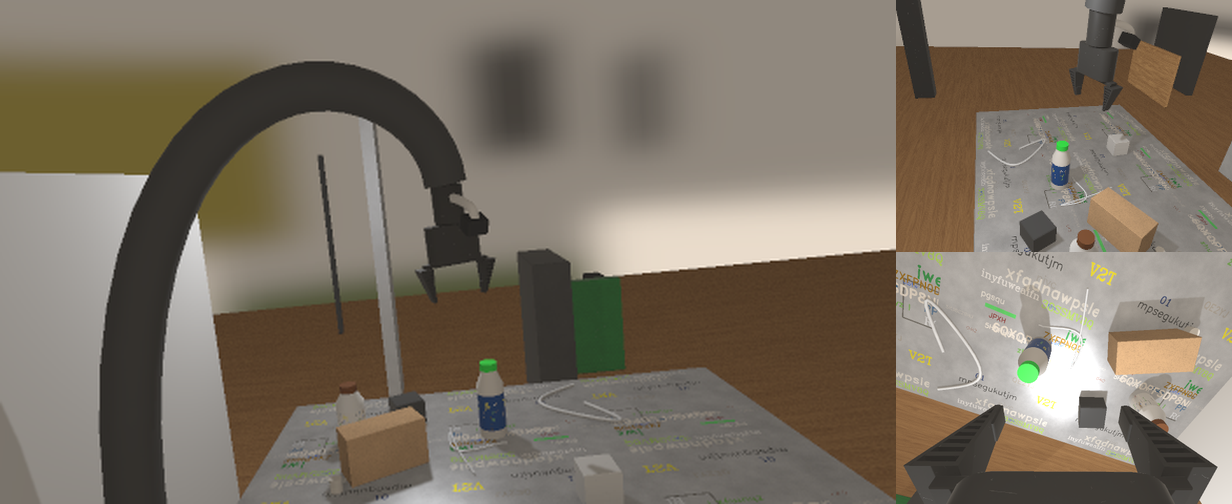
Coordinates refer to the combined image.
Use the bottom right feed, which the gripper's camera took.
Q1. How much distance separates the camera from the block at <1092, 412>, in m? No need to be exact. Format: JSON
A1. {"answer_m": 0.39}

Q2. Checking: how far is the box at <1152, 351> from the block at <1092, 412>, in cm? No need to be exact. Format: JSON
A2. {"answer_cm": 17}

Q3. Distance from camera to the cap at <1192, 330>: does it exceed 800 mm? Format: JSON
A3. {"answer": false}

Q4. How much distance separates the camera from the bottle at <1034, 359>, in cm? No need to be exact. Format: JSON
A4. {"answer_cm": 27}

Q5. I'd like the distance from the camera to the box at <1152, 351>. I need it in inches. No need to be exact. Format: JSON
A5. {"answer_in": 12}

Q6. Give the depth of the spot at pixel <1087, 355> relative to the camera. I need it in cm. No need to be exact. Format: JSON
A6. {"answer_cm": 38}

